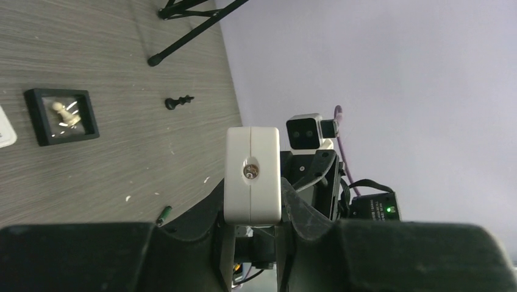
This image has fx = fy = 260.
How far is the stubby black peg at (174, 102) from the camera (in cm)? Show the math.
Physical size ≈ 5.7 cm
Endpoints: (165, 104), (191, 100)
Apparent size = √((191 - 165)² + (104 - 100)²) = 26 px
Depth = focal length × physical size / apparent size = 260 × 5.7 / 26 = 57.0 cm
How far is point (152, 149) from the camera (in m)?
0.497
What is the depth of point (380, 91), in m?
0.773
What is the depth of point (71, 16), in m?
0.386
